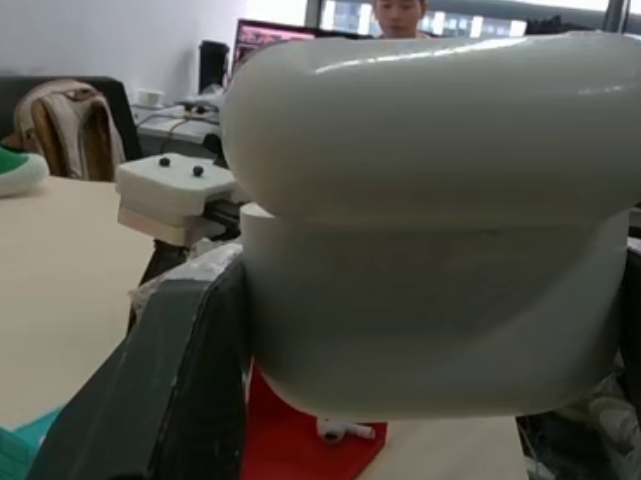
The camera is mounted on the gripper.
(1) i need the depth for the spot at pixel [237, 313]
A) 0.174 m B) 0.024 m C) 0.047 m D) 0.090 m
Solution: D)
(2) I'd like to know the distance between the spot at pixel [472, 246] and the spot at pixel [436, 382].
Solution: 0.019 m.
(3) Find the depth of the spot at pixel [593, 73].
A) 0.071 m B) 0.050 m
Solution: A)
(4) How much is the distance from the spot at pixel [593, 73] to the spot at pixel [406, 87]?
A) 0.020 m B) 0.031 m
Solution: A)
